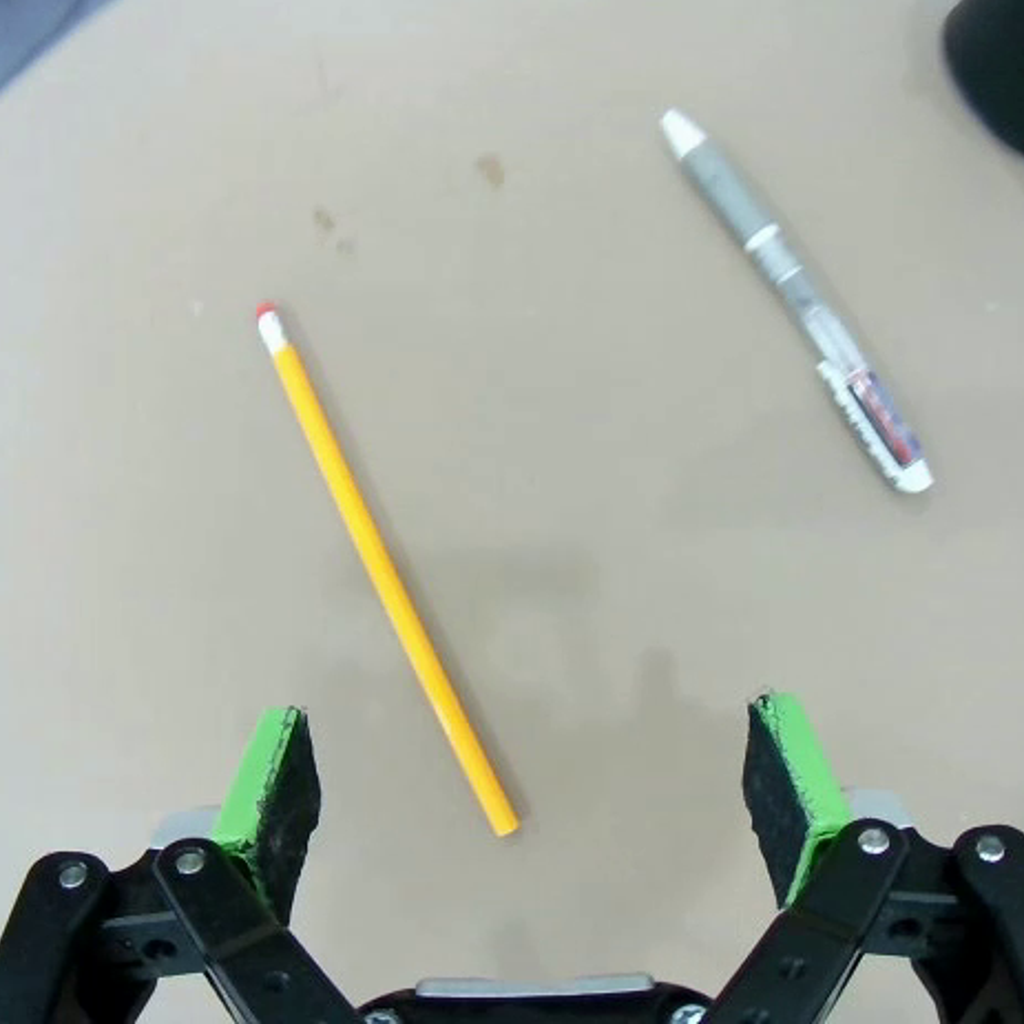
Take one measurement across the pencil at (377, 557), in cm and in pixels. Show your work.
True size ~ 18.7 cm
Edge pixels: (259, 307), (509, 835)
Apparent size = sqrt((509 - 259)**2 + (835 - 307)**2) = 584 px
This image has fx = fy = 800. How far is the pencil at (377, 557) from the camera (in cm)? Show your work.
Distance from the camera = focal length * true size / apparent size = 800 * 18.7 / 584 = 25.6 cm
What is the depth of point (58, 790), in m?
0.261
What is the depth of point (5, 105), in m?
0.279
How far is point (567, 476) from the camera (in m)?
0.241
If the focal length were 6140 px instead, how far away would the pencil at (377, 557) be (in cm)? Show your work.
Distance from the camera = focal length * true size / apparent size = 6140 * 18.7 / 584 = 196.6 cm
